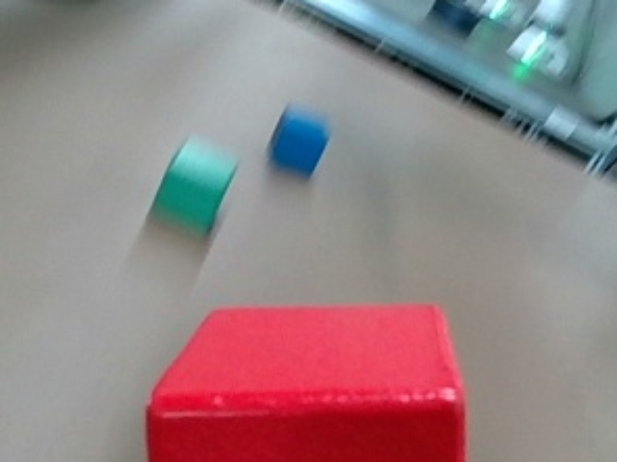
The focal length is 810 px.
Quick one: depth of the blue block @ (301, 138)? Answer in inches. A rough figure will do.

Somewhere near 35 in.

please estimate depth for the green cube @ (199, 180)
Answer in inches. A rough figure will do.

Approximately 26 in.

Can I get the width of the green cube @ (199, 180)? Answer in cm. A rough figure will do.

5 cm

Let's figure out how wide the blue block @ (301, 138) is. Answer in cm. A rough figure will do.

About 6 cm.

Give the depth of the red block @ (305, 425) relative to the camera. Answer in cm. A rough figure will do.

The camera is 11 cm from the red block @ (305, 425).

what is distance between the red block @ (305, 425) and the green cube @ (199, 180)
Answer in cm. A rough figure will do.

Just about 57 cm.

